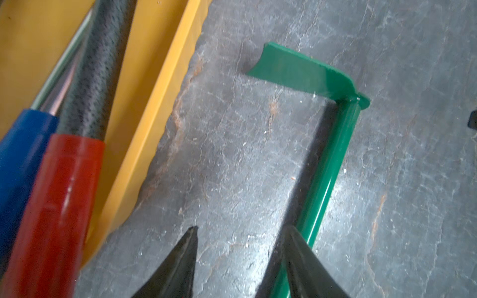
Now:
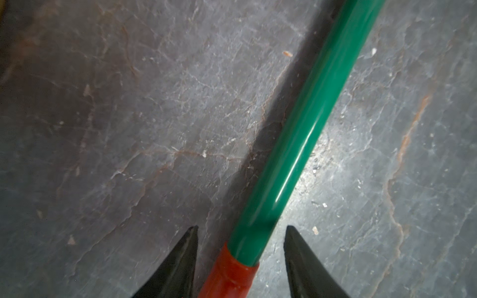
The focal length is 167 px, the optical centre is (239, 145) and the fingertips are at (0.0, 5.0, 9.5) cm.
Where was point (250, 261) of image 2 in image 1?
out of view
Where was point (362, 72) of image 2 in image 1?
[339, 184]
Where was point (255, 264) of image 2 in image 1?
out of view
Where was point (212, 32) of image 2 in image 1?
[249, 171]
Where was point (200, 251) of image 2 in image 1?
out of view
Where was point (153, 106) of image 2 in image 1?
[217, 217]
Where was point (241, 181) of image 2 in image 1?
[270, 262]
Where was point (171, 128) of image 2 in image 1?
[227, 230]
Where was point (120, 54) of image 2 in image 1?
[199, 188]
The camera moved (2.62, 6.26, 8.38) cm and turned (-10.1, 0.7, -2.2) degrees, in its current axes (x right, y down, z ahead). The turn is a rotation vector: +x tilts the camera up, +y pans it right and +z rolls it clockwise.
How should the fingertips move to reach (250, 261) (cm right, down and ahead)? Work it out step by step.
Same point in image 1: out of view, so can't triangulate
Estimated depth ≈ 9.7 cm
Right of the camera ≈ 0.6 cm
Down from the camera ≈ 6.3 cm
From the fingertips = (right, down, depth) - fingertips = (0.6, 6.3, 9.7) - (0.0, 5.0, 9.5) = (0.6, 1.3, 0.2) cm
Would closing now pinch that exact spot? maybe
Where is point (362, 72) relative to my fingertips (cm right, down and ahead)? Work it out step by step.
Same point in image 1: (339, 184)
Lens distortion: small
Corrected for the turn = (339, 184) rotated by (10.1, -0.7, 2.2) degrees = (333, 157)
Parallax in y = 157 - 72 = 85 px
Pixels from centre = 157 - 145 = 12 px
Depth = (focal length * move down - pixels from centre * move ahead) / parallax = (167 * 6.26 - 12 * 8.38) / 85 = (1045.42 - 100.56) / 85 = 944.86 / 85 = 11.1 cm
Right of the camera ≈ 8.1 cm
Down from the camera ≈ -4.6 cm
From the fingertips = (right, down, depth) - fingertips = (8.1, -4.6, 11.1) - (0.0, 5.0, 9.5) = (8.1, -9.6, 1.6) cm
Would closing now pinch that exact spot? no
